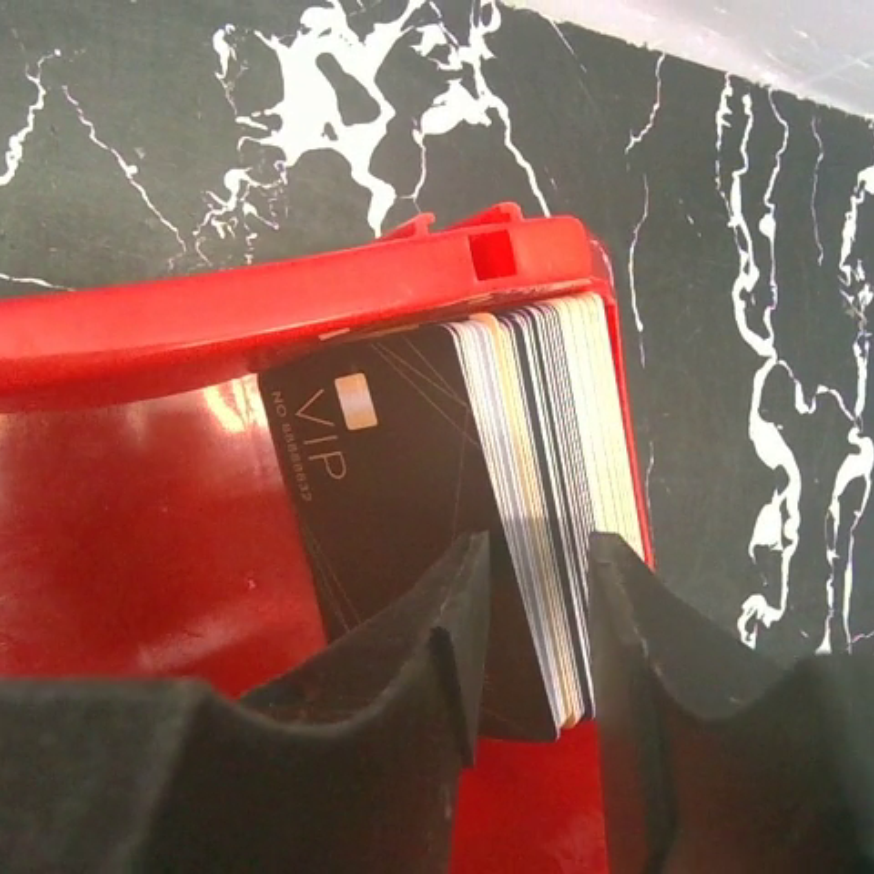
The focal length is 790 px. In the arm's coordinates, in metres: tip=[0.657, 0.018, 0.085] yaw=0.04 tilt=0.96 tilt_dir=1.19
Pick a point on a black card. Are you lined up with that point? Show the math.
Black card: pixel (383, 465)
Spot straight below the gripper: (537, 546)
Gap right in the picture ~ -0.022 m
Gap up in the picture ~ 0.015 m
Picture right, in the arm's axes = (cos(yaw), sin(yaw)) = (cos(0.04), sin(0.04)) = (0.999, 0.040)
Picture up, in the arm's axes = (-sin(yaw), cos(yaw)) = (-0.040, 0.999)
Move = gap right * picture right + gap up * picture up = -0.022 * (0.999, 0.040) + 0.015 * (-0.040, 0.999) = (-0.023, 0.014) m
Target = tip + move = (0.657, 0.018) + (-0.023, 0.014) = (0.634, 0.032) m
Distance to move = sqrt((-0.023)**2 + 0.014**2) = 0.027 m
Lined up (within 0.02 m)? 0.027 >= 0.02, so no
